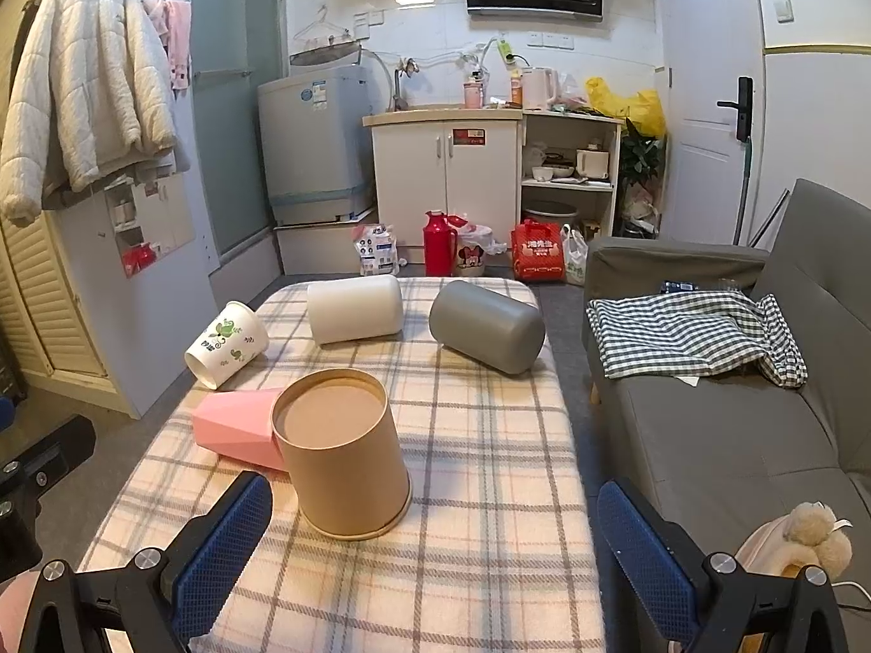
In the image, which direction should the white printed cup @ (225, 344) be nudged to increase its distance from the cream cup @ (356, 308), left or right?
Left.
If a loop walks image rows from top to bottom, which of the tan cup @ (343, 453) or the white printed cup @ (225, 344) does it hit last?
The tan cup.
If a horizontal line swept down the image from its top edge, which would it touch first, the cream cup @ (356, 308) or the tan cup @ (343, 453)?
The cream cup.
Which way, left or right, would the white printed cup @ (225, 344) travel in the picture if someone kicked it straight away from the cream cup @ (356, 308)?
Left.
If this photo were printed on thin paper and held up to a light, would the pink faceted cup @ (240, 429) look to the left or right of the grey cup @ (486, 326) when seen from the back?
Right.
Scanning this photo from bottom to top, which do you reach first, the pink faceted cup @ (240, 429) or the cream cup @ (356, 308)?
The pink faceted cup.
